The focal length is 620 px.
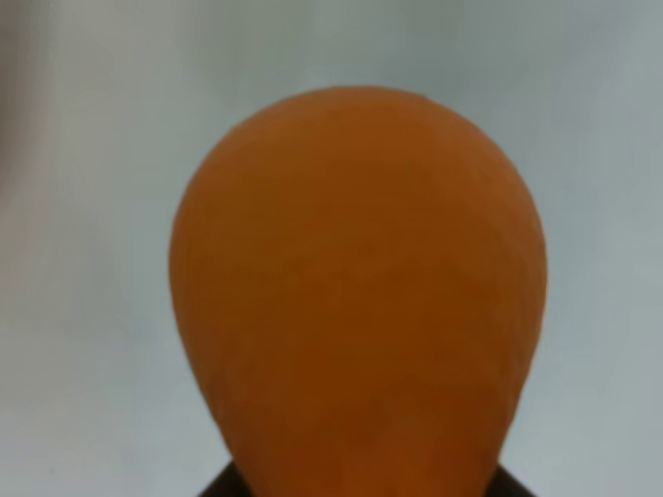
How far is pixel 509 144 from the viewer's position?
28.0 centimetres

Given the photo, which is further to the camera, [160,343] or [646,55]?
[160,343]

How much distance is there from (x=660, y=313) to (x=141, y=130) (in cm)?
25.3

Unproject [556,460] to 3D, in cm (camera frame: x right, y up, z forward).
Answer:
(11.1, -10.1, 30.7)

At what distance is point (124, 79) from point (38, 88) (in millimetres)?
40

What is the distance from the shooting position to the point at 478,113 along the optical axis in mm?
278

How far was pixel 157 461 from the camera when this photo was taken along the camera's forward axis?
0.319 metres

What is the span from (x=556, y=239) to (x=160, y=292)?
188 mm

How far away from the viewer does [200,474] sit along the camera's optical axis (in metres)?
0.320

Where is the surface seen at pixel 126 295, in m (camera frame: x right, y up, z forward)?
(-0.098, -0.021, 0.304)

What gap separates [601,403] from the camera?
30.0cm

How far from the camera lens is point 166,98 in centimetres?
28.5

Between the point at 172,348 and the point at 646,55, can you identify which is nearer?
the point at 646,55

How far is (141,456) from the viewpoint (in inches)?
12.58

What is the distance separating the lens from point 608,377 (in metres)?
0.298

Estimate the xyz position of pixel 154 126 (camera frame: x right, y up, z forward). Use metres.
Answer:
(-0.080, 0.058, 0.288)

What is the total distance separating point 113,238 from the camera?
11.77 inches

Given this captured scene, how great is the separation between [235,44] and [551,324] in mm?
193

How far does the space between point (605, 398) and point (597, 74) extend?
0.150 meters

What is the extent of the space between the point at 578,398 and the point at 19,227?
0.279m
